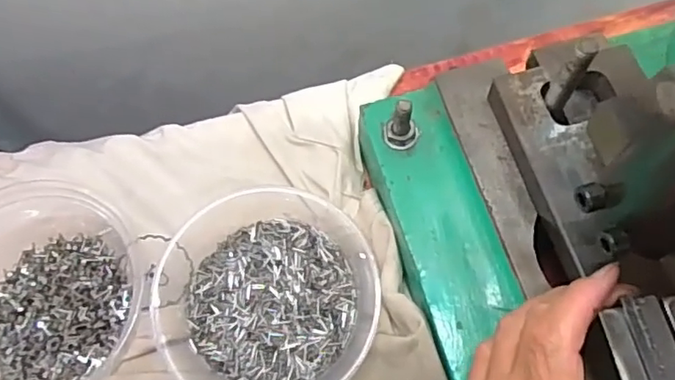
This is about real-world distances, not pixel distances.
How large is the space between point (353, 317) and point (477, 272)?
0.07 metres

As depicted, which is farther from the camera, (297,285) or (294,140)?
(294,140)

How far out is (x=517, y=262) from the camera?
1.000ft

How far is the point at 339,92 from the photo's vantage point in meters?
0.42

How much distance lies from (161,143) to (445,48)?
1.101ft

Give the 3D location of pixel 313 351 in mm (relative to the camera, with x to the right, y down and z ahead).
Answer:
(-14, 89, 322)

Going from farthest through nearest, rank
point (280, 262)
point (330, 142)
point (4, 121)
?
point (4, 121) → point (330, 142) → point (280, 262)

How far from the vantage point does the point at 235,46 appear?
602 mm

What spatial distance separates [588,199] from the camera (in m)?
0.25

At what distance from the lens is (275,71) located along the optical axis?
63.1cm

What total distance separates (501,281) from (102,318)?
0.24m

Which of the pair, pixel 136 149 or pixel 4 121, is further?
pixel 4 121

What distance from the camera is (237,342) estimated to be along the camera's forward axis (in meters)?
0.33

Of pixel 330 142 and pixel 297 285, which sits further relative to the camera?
pixel 330 142

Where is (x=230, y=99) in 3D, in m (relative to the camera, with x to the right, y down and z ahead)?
(-0.119, -0.101, 0.646)

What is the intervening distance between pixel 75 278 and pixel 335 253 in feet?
0.54

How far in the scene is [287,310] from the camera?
13.10 inches

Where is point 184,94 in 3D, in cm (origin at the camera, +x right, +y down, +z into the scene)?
(-16.7, -10.5, 63.4)

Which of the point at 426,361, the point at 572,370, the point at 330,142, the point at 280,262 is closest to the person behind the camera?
the point at 572,370

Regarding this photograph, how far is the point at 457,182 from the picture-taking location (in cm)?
33.3

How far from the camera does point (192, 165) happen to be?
15.95 inches

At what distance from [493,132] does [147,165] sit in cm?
23.3

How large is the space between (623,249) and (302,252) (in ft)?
0.56
